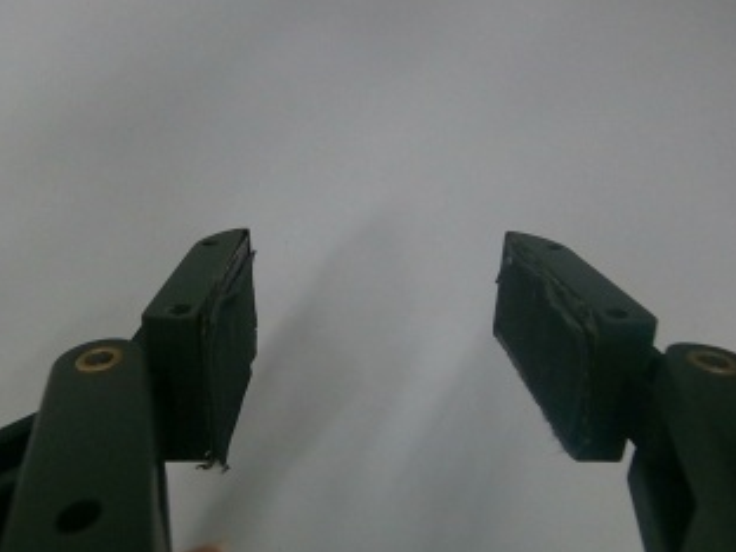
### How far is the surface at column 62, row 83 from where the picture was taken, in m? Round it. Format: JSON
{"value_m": 0.15}

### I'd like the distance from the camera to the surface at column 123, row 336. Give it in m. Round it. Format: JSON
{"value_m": 0.13}

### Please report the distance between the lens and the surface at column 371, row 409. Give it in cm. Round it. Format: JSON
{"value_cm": 14}

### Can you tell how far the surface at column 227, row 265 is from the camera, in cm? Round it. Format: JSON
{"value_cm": 9}

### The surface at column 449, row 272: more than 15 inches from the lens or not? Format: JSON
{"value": false}

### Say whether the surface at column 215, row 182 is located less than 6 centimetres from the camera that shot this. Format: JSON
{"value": false}

